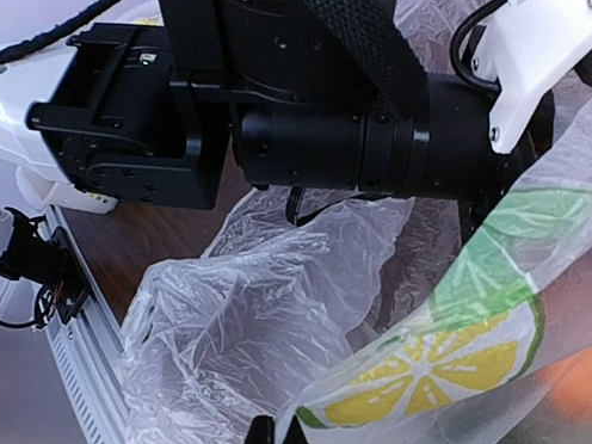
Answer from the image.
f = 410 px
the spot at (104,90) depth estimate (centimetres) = 14
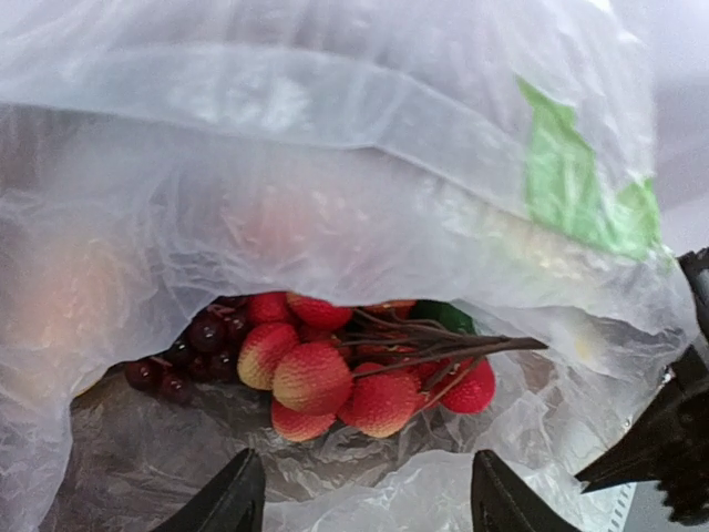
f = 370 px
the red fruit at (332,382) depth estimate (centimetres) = 17
